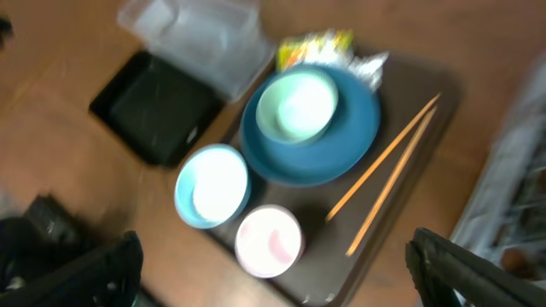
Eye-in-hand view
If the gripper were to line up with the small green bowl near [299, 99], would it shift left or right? right
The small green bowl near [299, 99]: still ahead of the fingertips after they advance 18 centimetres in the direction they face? yes
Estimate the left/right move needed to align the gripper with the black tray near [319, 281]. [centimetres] 6.4 to the right
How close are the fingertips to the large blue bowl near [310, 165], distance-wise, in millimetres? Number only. 336
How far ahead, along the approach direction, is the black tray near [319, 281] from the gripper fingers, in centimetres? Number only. 19.0
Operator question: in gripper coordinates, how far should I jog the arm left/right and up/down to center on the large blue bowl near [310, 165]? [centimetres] 5.9 to the right, then 12.3 down
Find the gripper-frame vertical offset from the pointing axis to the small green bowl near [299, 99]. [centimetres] 4.1 down
